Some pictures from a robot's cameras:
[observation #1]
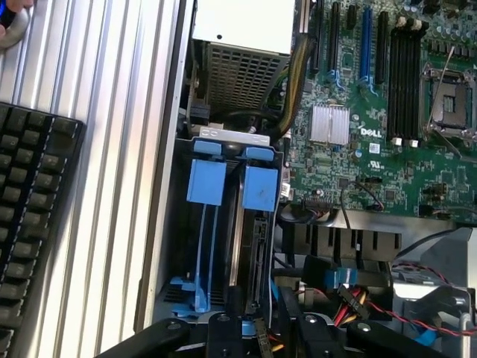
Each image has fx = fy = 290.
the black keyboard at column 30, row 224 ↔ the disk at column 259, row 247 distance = 9.1 inches
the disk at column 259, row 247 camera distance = 7.2 inches
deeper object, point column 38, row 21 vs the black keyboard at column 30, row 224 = point column 38, row 21
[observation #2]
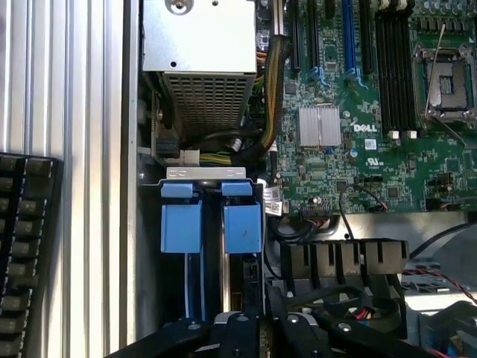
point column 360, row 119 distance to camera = 12.5 inches
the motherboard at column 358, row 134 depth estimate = 12.4 inches
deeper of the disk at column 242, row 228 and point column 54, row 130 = point column 54, row 130
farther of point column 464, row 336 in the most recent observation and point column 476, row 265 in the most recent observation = point column 476, row 265 in the most recent observation
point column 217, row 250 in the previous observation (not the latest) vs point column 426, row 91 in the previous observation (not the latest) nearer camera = point column 217, row 250 in the previous observation (not the latest)
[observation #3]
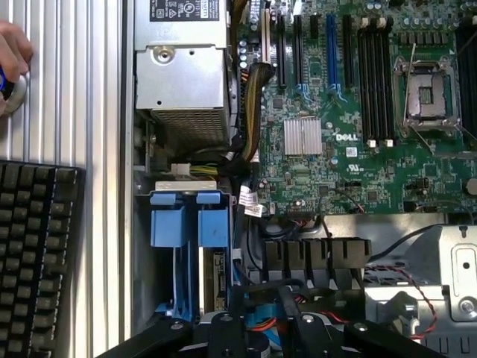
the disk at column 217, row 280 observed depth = 8.3 inches
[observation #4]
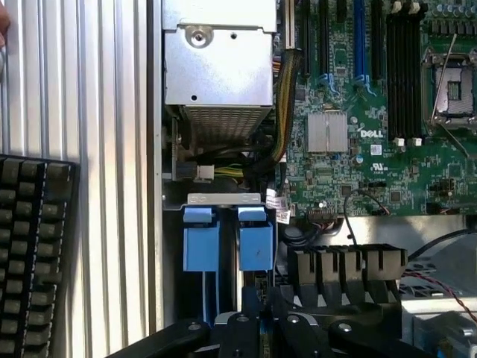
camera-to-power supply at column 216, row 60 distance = 6.6 inches
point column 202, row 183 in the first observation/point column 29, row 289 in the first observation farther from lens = point column 29, row 289 in the first observation
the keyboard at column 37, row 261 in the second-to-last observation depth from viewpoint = 12.9 inches
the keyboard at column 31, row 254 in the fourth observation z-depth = 11.2 inches
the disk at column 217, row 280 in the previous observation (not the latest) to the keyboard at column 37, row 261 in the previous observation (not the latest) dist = 9.6 inches
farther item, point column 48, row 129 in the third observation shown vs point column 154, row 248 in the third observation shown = point column 48, row 129 in the third observation shown
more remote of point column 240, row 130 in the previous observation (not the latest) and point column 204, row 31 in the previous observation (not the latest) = point column 240, row 130 in the previous observation (not the latest)
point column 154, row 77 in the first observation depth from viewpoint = 13.4 inches
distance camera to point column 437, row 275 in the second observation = 9.3 inches
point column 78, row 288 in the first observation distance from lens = 12.2 inches
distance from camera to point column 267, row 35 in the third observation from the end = 12.3 inches
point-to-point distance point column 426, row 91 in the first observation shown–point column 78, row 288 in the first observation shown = 18.1 inches
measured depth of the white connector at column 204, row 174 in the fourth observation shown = 8.9 inches
